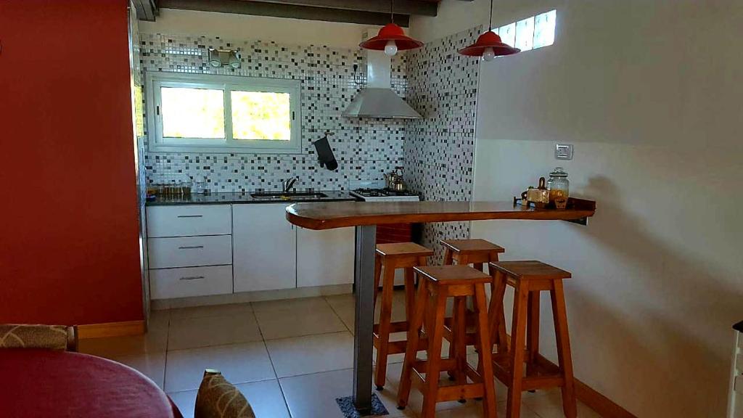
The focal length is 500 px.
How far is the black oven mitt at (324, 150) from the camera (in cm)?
460.2
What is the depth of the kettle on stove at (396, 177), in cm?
483.2
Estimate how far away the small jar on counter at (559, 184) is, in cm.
261.3
